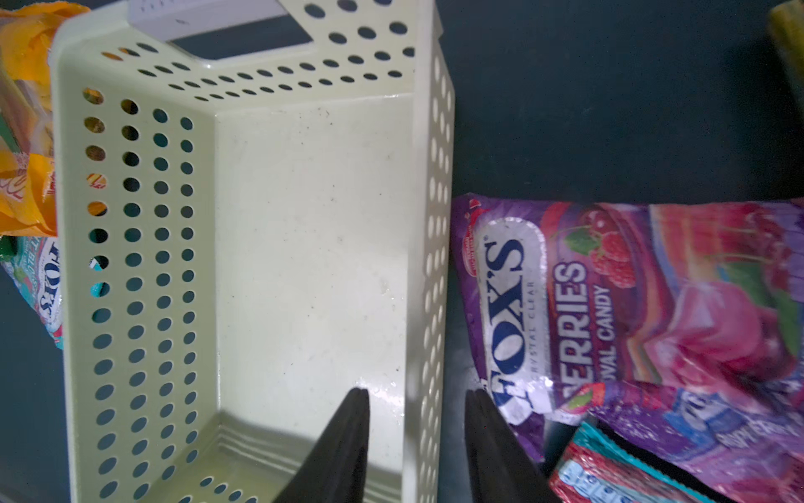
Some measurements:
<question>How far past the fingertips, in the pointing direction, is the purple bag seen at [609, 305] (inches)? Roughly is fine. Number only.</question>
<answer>1</answer>
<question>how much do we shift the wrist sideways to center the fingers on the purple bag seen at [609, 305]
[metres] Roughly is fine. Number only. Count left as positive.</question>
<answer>-0.08</answer>
